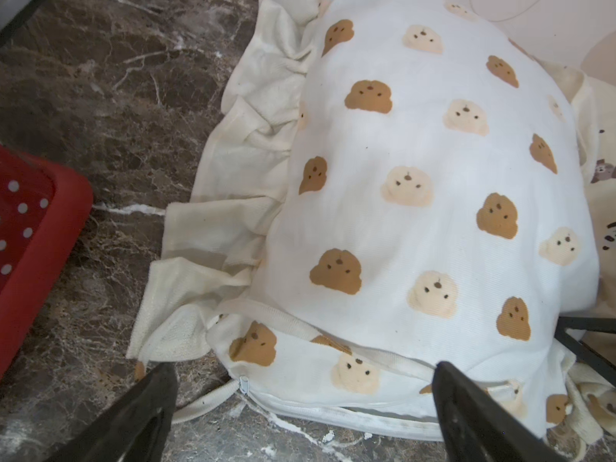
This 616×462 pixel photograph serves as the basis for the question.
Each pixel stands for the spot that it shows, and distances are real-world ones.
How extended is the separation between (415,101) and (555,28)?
0.41 metres

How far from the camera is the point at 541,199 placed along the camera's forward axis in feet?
0.74

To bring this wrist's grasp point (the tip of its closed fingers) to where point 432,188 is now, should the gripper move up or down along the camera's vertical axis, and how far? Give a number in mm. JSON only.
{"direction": "up", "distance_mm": 80}

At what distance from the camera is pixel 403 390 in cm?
19.7

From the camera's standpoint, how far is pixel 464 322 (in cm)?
19.5

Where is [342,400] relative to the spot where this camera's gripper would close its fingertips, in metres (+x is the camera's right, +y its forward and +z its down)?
(0.028, 0.103, 0.071)

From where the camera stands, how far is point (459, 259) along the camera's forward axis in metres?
0.19

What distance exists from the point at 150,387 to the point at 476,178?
233 millimetres

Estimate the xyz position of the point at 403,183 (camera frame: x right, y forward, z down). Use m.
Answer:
(0.071, 0.194, -0.033)

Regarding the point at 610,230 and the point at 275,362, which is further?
the point at 610,230

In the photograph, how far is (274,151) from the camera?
0.26 metres

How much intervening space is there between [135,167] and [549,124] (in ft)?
1.34

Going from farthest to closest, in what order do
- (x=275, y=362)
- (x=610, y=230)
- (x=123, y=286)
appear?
(x=610, y=230), (x=123, y=286), (x=275, y=362)

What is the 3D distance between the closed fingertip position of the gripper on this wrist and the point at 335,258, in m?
0.11

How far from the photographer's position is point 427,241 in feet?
0.62

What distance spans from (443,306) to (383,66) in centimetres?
18.3

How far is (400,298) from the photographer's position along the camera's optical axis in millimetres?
191

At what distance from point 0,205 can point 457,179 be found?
0.30 meters

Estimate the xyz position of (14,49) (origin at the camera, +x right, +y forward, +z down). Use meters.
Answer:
(-0.285, 0.244, -0.164)

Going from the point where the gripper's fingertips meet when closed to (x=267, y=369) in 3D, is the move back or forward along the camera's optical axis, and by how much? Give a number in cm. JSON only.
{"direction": "forward", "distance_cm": 9.4}

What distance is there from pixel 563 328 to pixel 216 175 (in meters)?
0.36

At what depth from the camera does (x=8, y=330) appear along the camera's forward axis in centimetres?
16.7

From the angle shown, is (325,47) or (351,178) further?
(325,47)

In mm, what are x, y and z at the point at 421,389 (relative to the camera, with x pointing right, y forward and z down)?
(87, 199, 114)

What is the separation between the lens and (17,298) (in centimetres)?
16.9

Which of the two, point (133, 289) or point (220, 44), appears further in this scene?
point (220, 44)

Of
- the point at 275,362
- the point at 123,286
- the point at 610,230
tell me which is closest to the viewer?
the point at 275,362
